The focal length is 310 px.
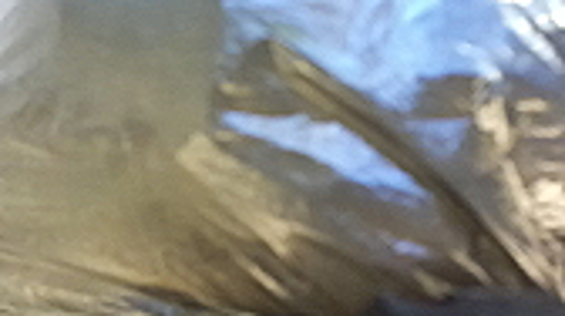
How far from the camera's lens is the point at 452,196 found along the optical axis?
0.219 metres

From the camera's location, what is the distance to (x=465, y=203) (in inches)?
8.65

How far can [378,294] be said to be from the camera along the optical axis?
233mm
